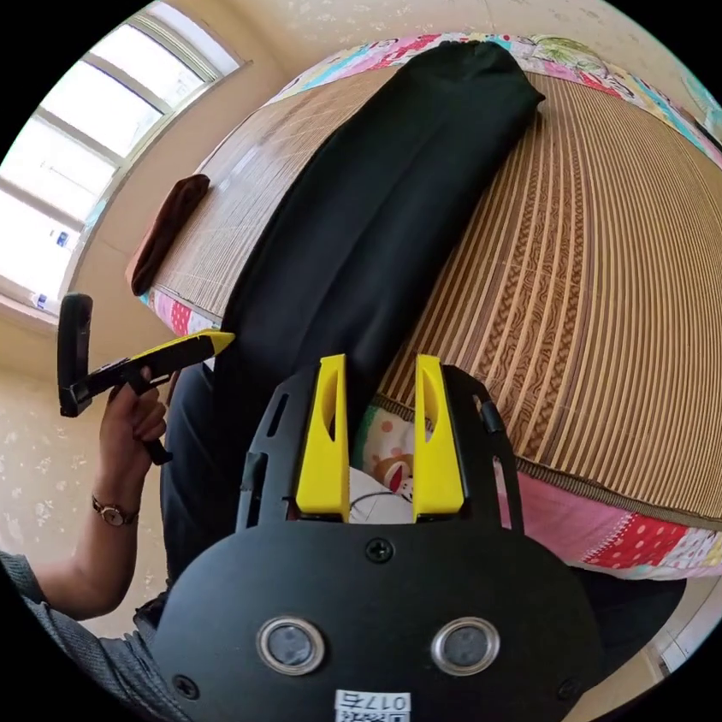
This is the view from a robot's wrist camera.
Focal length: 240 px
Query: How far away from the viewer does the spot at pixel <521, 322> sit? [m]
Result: 0.140 metres
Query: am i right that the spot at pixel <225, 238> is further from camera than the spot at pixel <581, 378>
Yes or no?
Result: yes
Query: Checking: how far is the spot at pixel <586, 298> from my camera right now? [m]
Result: 0.119 metres
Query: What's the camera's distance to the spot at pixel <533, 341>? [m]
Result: 0.134 metres
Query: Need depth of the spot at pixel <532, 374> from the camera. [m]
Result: 0.130 metres
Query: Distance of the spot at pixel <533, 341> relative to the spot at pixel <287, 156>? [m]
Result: 0.508 metres
